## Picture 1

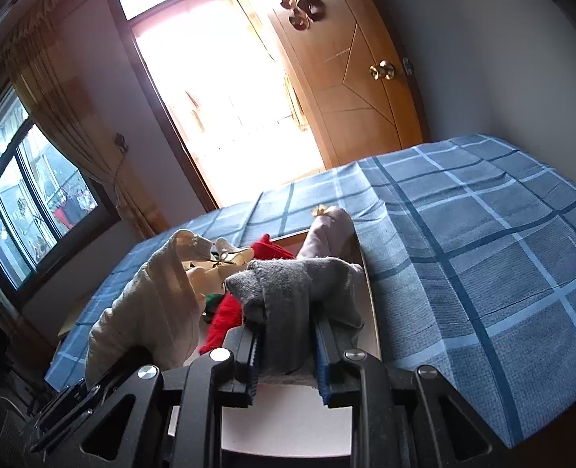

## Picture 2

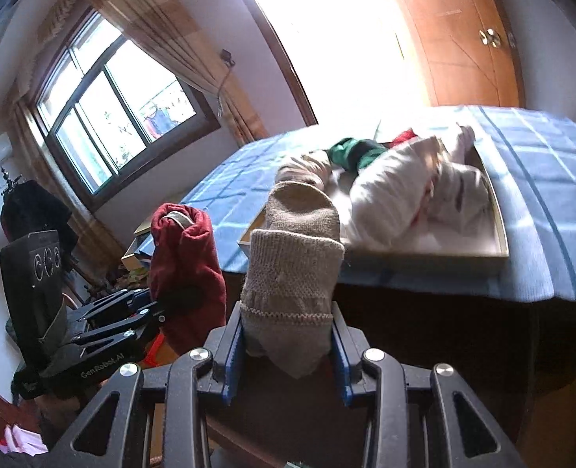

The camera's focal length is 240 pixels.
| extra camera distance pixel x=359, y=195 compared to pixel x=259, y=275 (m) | 0.10 |
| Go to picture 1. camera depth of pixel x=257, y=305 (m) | 0.11 |
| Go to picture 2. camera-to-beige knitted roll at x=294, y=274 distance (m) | 0.09 |
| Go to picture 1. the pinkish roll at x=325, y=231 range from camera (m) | 0.25 |
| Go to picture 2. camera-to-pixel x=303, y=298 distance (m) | 0.09 |
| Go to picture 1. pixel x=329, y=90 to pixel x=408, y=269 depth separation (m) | 0.73 |
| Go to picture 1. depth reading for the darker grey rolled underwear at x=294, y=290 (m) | 0.11 |
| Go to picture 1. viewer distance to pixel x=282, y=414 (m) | 0.16 |
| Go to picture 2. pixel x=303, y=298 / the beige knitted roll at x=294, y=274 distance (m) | 0.01 |
